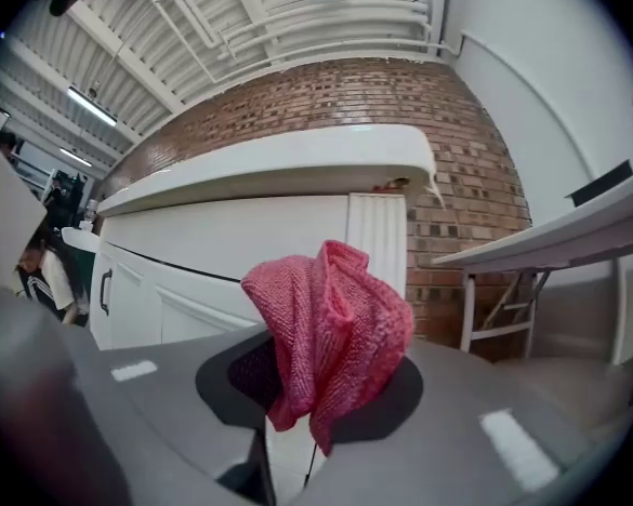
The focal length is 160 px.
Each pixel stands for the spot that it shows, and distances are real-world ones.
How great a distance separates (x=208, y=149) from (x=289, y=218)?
4.367 ft

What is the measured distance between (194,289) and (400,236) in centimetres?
24.1

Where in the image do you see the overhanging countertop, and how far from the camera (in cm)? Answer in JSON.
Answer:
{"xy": [274, 159], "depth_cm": 13.2}

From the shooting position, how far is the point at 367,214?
14.2 centimetres

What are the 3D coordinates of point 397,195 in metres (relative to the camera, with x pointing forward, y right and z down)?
(0.135, 0.074, -0.052)

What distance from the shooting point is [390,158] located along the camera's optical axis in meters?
0.109

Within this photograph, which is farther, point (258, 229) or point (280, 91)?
point (280, 91)

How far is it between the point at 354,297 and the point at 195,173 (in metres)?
0.221

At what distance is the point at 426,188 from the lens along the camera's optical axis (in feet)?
0.394

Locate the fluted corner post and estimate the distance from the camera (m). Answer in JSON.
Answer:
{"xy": [378, 239], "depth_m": 0.136}

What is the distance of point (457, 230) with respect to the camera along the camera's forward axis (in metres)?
0.527

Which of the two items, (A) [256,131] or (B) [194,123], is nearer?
(A) [256,131]

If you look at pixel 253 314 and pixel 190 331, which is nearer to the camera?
pixel 253 314

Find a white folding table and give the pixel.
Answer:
(555, 243)

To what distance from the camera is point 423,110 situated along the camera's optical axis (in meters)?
0.597

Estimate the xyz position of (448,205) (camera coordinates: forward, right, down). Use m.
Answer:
(0.545, 0.539, -0.185)

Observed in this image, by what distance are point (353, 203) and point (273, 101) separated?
1299mm

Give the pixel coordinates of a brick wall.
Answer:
(479, 163)

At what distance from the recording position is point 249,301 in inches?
6.17

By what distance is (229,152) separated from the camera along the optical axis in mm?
150

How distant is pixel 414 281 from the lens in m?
0.545
